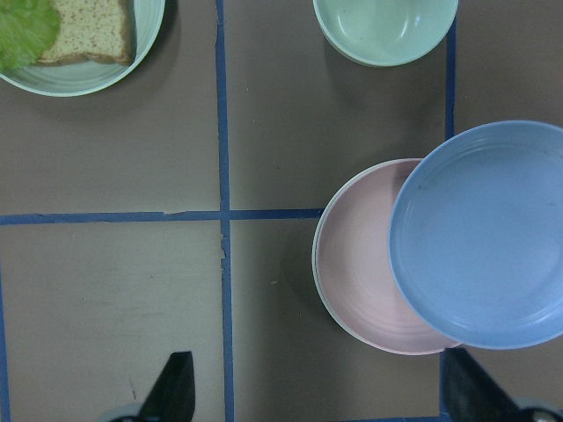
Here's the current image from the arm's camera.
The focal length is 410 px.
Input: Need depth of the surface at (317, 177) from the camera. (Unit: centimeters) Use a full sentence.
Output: The range from the camera to the surface at (317, 177) is 44.7 cm.
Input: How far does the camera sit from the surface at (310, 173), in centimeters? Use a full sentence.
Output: In camera coordinates, the surface at (310, 173) has a depth of 44.6 cm.
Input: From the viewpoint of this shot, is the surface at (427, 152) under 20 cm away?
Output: No.
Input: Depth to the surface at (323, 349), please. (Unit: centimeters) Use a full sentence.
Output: The surface at (323, 349) has a depth from the camera of 46.5 cm.
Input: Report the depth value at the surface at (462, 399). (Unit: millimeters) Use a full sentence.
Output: The surface at (462, 399) is at a depth of 121 mm.
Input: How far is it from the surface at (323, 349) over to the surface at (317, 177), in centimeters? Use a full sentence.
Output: The direct distance between the surface at (323, 349) and the surface at (317, 177) works out to 19.5 cm.
